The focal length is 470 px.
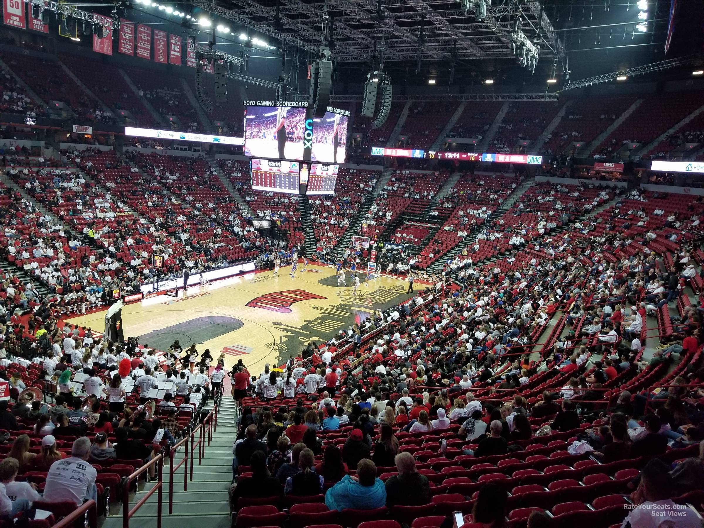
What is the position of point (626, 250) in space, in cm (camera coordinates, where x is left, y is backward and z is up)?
(-1313, -2244, 62)

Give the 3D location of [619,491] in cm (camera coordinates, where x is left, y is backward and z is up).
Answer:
(-266, -468, -227)

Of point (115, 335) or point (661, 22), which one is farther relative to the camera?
point (661, 22)

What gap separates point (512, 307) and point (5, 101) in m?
32.1

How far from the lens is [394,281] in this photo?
31172mm

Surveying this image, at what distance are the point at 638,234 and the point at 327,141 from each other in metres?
16.9

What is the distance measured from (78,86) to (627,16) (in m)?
37.4

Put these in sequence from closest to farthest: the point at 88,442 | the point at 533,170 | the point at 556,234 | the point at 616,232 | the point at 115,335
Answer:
1. the point at 88,442
2. the point at 115,335
3. the point at 616,232
4. the point at 556,234
5. the point at 533,170

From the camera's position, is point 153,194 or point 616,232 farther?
point 153,194

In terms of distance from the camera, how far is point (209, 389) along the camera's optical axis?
41.0ft

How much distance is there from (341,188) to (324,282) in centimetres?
1615

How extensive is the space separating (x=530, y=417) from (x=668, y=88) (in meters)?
37.6

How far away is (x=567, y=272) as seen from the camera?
70.2 ft

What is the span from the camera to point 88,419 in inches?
294

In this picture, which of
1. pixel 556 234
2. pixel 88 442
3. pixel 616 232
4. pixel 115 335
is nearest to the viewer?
pixel 88 442

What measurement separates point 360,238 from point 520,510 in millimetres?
28881

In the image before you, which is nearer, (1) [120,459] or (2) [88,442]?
(2) [88,442]

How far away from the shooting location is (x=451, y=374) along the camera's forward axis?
12.7 m

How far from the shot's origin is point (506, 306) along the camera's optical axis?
18297 mm

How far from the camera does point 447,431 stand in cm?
764

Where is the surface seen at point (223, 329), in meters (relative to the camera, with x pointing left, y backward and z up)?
(5.53, -20.14, -2.81)

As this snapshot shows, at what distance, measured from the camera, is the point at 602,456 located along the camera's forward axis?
551 cm

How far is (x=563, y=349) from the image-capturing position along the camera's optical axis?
39.2ft
